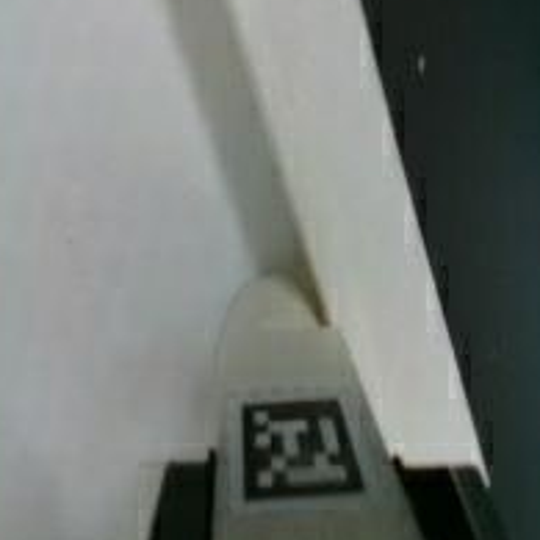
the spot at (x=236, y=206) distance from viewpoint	13 centimetres.
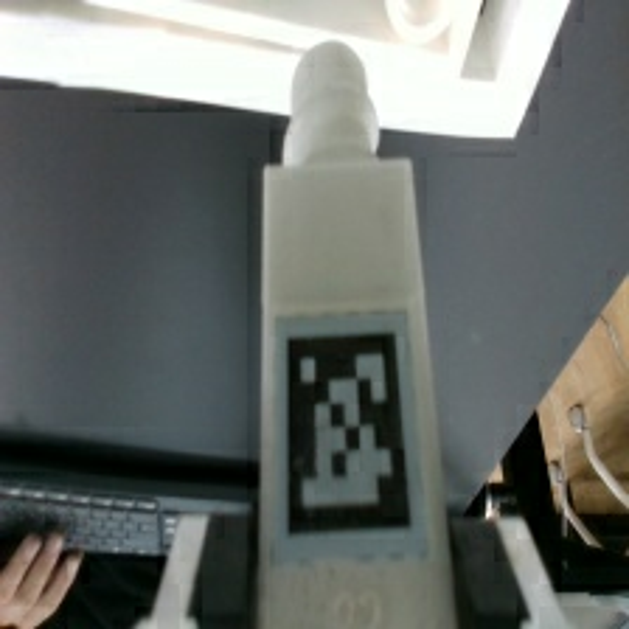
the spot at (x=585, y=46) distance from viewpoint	23 centimetres.
